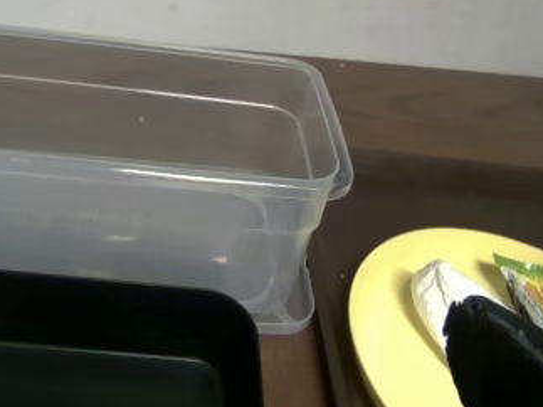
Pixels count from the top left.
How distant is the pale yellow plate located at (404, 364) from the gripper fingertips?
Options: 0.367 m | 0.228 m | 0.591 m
0.228 m
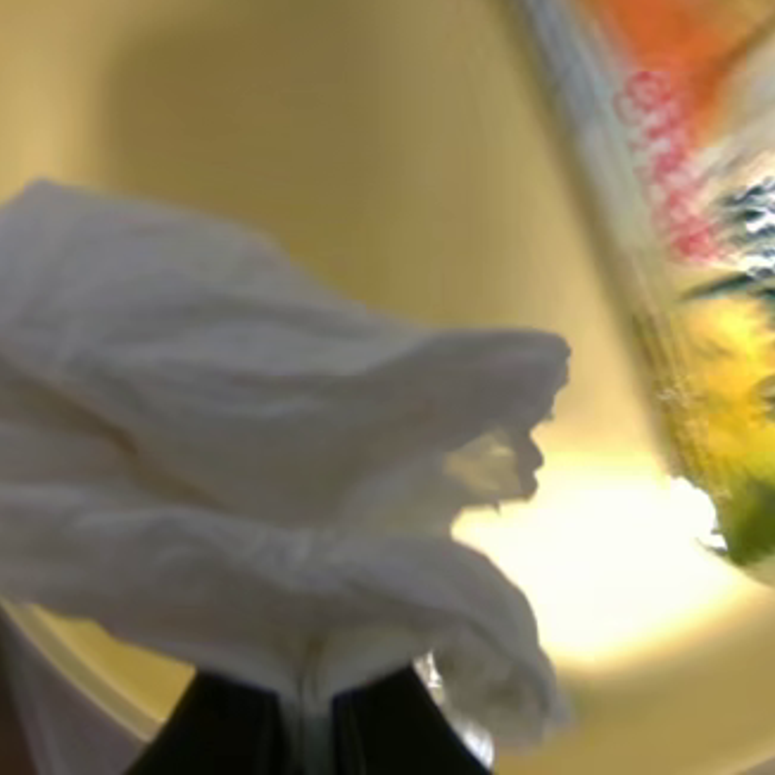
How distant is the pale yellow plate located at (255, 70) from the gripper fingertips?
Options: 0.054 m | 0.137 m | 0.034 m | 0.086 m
0.086 m
